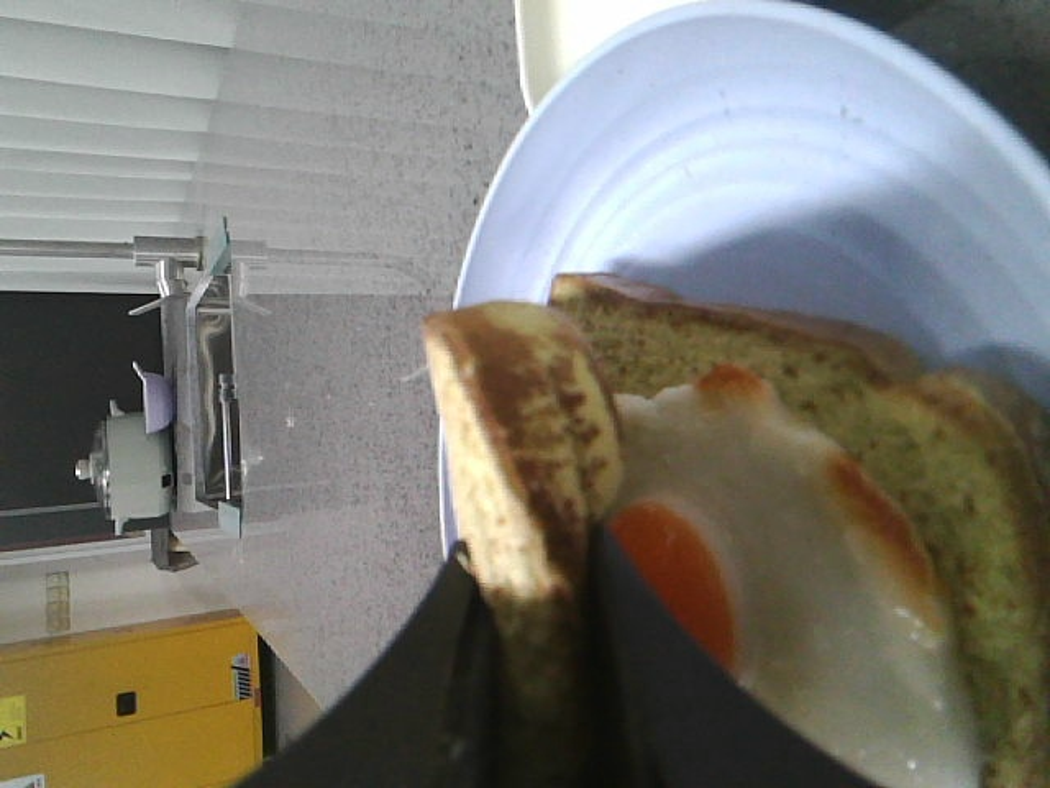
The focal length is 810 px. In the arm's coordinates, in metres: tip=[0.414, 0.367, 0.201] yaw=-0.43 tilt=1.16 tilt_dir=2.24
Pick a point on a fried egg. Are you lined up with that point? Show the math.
Fried egg: at (781, 558)
Spot straight below the gripper: (776, 569)
Gap right in the image ≈ 0.000 m
Gap up in the image ≈ 0.001 m
Image right, in the arm's axes = (cos(yaw), sin(yaw)) = (cos(-0.43), sin(-0.43)) = (0.909, -0.417)
Image up, in the arm's axes = (-sin(yaw), cos(yaw)) = (0.417, 0.909)
Move = gap right × image right + gap up × image up = 0.000 × (0.909, -0.417) + 0.001 × (0.417, 0.909) = (0.000, 0.001) m
New position = tip + move = (0.414, 0.367) + (0.000, 0.001) = (0.414, 0.368) m
Length of the move = √(0.000² + 0.001²) = 0.001 m
Lined up (within 0.02 m)? 0.001 < 0.02, so yes
